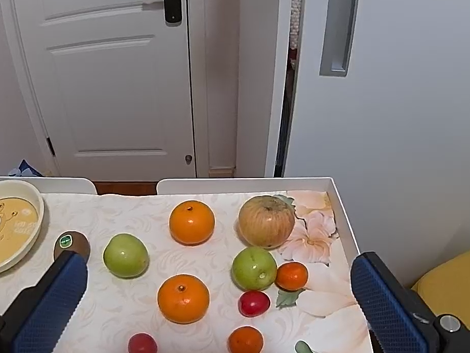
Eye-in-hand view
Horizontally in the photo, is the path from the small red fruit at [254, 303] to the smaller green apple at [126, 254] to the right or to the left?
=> left
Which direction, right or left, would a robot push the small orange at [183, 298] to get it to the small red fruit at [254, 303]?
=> right
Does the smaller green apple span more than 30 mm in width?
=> yes
